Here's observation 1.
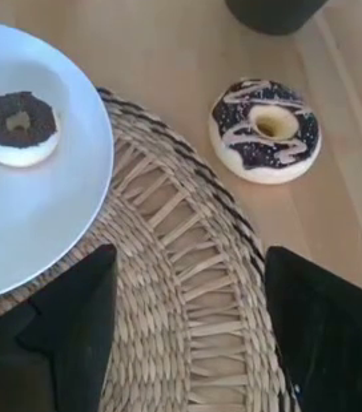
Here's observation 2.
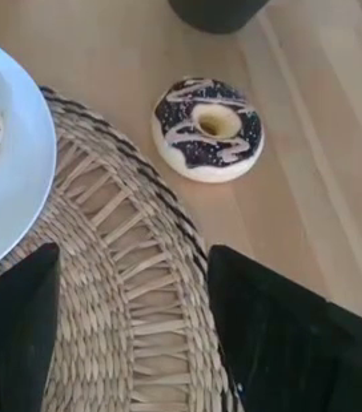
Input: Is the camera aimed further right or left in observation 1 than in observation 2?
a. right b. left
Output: b
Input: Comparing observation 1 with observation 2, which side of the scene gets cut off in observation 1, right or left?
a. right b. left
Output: a
